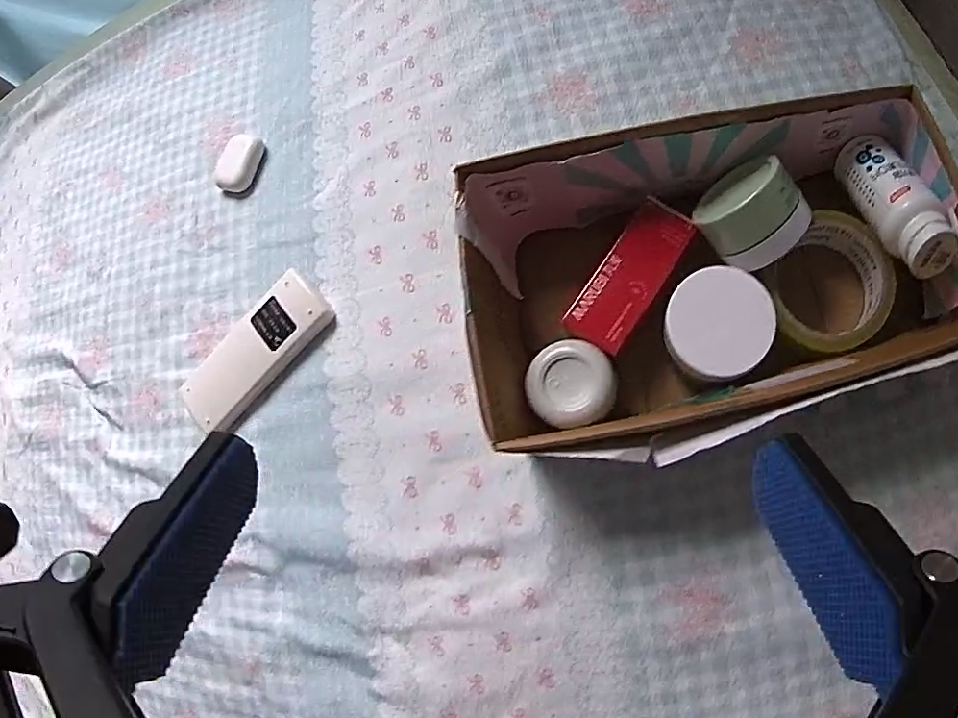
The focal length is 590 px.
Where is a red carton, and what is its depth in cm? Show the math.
Position in the image: (636, 267)
Endpoints: (603, 258), (657, 295)
Size in pixels = √((657 - 603)² + (295 - 258)²) = 65 px
Real size ≈ 4.1 cm
Depth = focal length × real size / size in pixels = 590 × 4.1 / 65 = 37.2 cm
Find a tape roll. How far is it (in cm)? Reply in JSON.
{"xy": [834, 288], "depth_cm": 36.9}
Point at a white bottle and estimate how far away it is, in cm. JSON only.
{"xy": [903, 210], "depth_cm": 29.5}
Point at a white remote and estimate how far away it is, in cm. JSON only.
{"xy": [289, 314], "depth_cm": 44.7}
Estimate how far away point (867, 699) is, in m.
0.26
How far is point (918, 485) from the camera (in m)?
0.31
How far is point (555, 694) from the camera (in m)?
0.32
